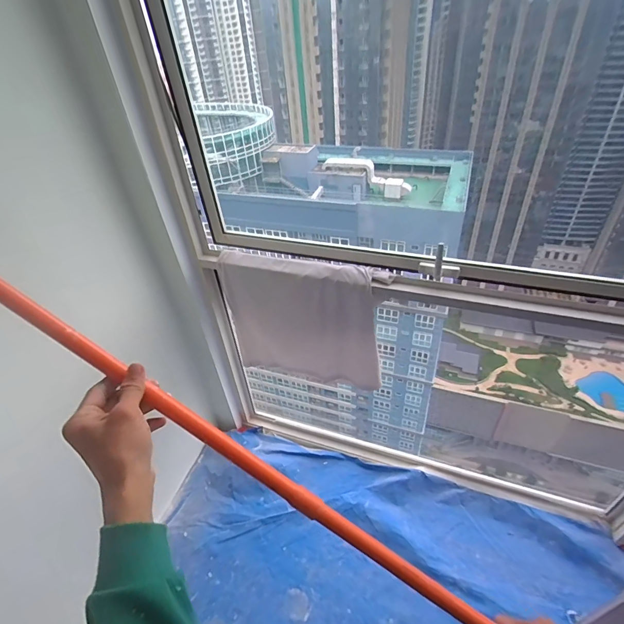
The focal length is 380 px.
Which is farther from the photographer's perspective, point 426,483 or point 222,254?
point 426,483

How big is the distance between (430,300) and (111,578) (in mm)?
923

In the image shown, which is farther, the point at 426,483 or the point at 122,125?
the point at 426,483

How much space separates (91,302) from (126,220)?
291 mm

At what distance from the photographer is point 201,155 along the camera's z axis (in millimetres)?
1062

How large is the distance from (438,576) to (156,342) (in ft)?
4.053

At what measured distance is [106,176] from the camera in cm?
102.3

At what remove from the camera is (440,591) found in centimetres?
43.4

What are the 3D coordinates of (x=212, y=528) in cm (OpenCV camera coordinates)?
(-38.3, 83.3, 145.9)

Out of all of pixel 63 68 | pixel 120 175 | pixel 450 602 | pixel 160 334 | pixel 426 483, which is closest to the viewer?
pixel 450 602

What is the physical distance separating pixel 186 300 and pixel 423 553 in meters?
1.203

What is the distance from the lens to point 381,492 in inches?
58.23

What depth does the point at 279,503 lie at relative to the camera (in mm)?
1514

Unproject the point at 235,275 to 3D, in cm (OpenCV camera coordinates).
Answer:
(-24.3, -11.6, 119.8)

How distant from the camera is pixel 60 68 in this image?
88.0 cm

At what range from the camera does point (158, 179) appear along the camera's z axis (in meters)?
1.054

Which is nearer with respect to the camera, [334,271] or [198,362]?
[334,271]

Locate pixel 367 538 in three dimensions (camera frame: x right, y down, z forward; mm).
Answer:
(63, 259, 434)

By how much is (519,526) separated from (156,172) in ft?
5.578

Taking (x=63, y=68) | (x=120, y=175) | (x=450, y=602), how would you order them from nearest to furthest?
(x=450, y=602), (x=63, y=68), (x=120, y=175)

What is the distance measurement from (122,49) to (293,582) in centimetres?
164.6

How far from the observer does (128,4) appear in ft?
2.772

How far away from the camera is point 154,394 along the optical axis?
0.413 meters
